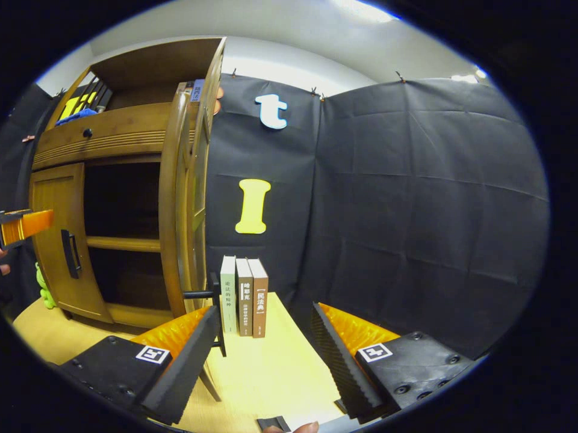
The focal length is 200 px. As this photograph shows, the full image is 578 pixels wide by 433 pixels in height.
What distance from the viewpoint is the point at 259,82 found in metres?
0.901

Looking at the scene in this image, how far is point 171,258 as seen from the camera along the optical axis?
0.111 metres

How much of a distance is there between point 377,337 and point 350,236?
2.842ft

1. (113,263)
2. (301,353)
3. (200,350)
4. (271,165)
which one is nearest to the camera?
(200,350)

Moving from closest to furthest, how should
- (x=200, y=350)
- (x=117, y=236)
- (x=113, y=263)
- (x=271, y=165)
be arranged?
(x=200, y=350) → (x=117, y=236) → (x=113, y=263) → (x=271, y=165)

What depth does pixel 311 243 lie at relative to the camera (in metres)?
1.109

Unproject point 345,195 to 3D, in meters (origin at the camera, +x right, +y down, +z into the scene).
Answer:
(0.291, -0.122, 0.946)

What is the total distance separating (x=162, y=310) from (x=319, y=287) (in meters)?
0.823

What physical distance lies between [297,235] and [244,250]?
320 mm

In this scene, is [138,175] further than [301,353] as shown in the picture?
Yes

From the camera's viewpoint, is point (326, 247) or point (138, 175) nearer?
point (138, 175)

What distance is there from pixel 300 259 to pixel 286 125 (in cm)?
90.1

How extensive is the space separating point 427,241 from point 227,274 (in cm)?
72.8

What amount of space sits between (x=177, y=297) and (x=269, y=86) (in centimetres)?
126.8

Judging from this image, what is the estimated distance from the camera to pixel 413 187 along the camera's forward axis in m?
0.666

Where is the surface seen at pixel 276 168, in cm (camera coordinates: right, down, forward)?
(-6.5, -29.2, 100.5)

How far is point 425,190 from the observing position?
62.4 centimetres

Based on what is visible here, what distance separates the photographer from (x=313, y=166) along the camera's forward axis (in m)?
1.117

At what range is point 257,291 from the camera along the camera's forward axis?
1.576 feet

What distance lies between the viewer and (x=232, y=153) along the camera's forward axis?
89.5cm

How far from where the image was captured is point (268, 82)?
3.032 ft

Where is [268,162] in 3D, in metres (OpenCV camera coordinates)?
(-0.104, -0.328, 0.982)

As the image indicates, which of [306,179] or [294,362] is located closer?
[294,362]
